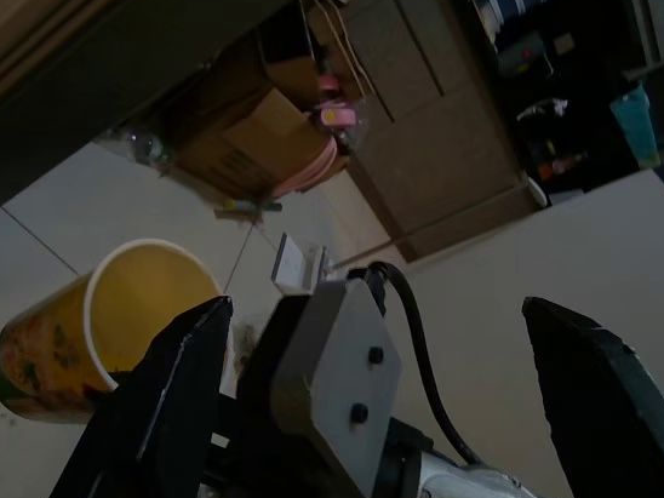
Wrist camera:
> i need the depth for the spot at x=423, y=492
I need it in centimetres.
Looks like 18.2 centimetres.
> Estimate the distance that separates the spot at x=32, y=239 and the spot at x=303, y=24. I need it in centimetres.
About 63.6 centimetres, straight-line.
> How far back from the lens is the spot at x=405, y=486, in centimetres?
Close to 17.4 centimetres.
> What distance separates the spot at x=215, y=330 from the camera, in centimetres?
The depth is 10.0 centimetres.
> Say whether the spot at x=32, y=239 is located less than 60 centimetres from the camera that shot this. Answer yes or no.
no
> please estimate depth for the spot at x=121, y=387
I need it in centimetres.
It's about 7.6 centimetres away.
